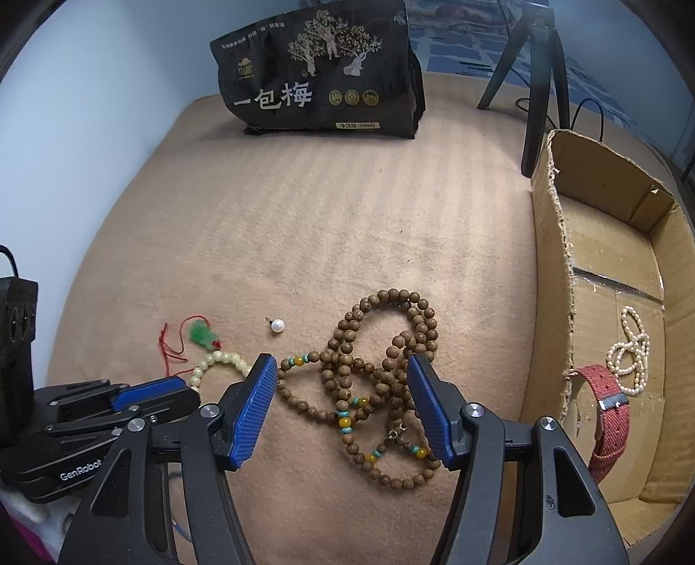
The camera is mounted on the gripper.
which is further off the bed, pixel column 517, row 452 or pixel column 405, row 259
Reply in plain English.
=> It's pixel column 517, row 452.
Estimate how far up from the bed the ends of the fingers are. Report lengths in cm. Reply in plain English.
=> I'd estimate 2.5 cm.
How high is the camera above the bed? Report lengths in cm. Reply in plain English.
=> The camera is at 15.5 cm.
